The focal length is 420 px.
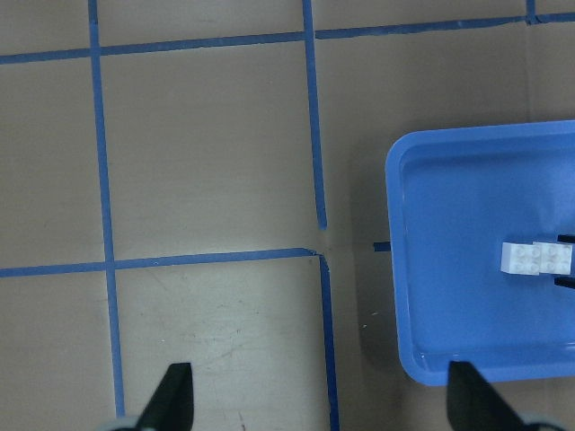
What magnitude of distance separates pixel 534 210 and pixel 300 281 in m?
0.270

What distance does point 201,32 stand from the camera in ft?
1.534

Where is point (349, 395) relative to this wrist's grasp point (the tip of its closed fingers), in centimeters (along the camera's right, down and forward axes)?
(5.4, 14.2, 30.6)

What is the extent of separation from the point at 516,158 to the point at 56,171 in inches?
20.27

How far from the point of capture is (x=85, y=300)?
0.472 m

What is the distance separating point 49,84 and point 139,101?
10.5 cm

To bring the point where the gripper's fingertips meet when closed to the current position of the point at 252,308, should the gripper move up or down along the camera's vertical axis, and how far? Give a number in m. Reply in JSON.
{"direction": "down", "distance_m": 0.045}

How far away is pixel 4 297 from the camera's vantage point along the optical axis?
0.473 m

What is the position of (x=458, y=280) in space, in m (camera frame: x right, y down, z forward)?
(0.187, 0.070, 0.462)

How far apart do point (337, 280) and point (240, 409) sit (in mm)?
182

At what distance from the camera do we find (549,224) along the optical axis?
0.459 m

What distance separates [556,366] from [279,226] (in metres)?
0.324

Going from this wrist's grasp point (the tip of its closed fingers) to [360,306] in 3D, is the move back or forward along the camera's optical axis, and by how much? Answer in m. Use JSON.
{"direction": "forward", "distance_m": 0.306}

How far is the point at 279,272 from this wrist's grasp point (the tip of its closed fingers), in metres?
0.308

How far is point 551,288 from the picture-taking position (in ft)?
1.510

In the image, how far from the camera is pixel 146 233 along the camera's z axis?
0.470 m

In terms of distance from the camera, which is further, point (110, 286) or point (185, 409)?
point (110, 286)

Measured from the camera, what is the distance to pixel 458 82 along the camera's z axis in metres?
0.462

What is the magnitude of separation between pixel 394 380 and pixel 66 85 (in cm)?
49.6

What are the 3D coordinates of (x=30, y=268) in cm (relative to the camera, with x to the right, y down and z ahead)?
(-29.4, 5.8, 47.3)

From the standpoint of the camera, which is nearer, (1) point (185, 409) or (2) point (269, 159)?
(1) point (185, 409)

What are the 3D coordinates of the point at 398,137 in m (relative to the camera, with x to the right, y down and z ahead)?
(0.121, -0.089, 0.464)

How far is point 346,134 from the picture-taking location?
1.526 feet

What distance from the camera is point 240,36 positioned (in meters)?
0.467

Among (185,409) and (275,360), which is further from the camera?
(275,360)
